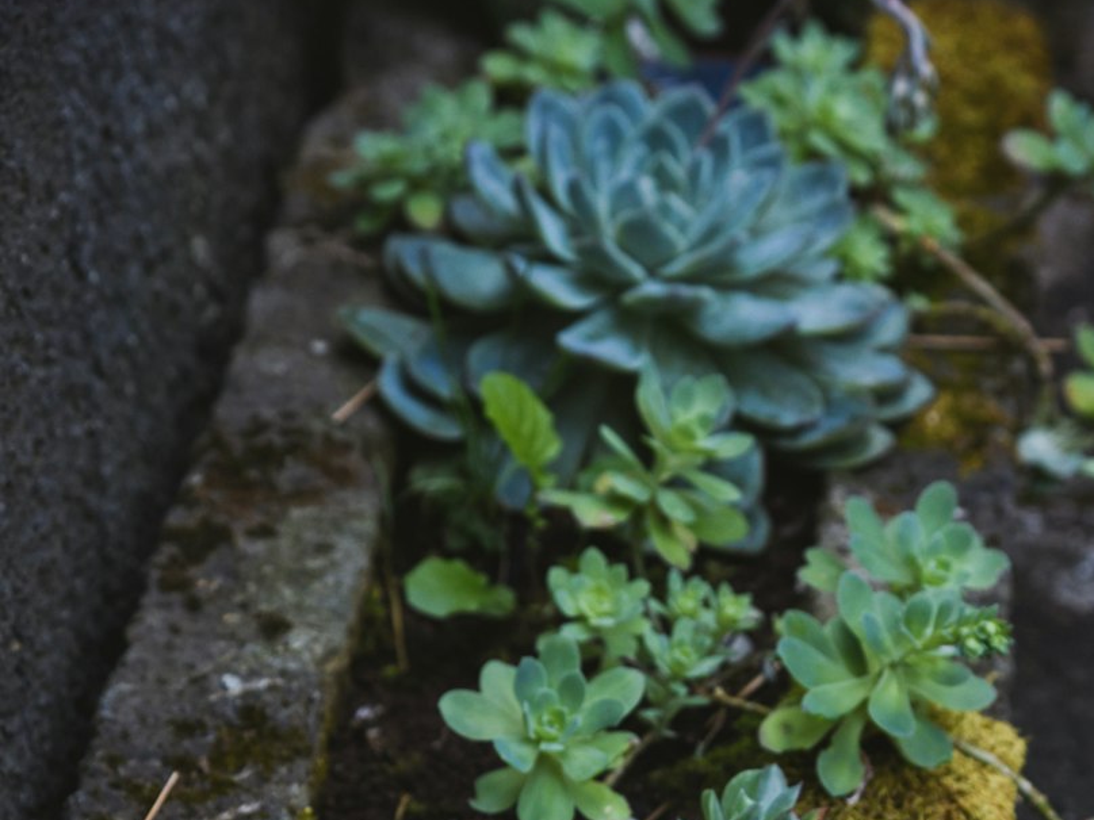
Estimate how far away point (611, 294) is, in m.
1.516
